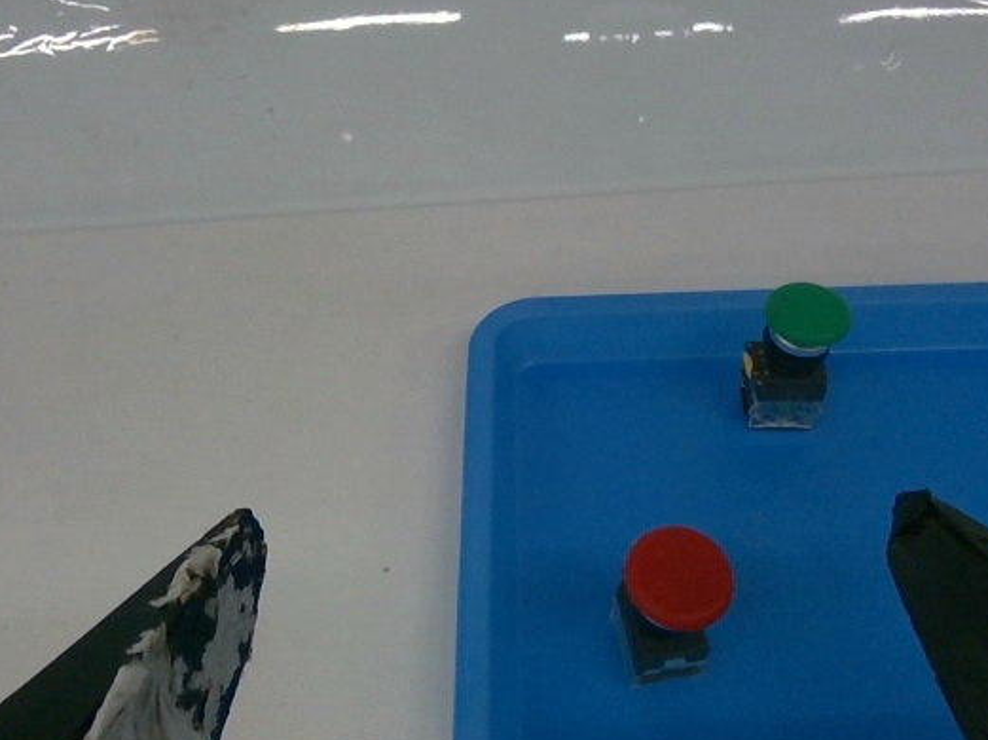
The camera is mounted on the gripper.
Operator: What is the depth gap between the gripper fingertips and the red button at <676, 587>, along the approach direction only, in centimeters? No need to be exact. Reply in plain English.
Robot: Depth-wise, along the approach, the red button at <676, 587> lies in front of the fingers by 11 centimeters.
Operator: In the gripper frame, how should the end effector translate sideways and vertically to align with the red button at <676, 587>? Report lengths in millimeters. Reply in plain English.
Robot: To center the red button at <676, 587> on the tool axis, the gripper moves 47 millimeters to the right and 130 millimeters down.
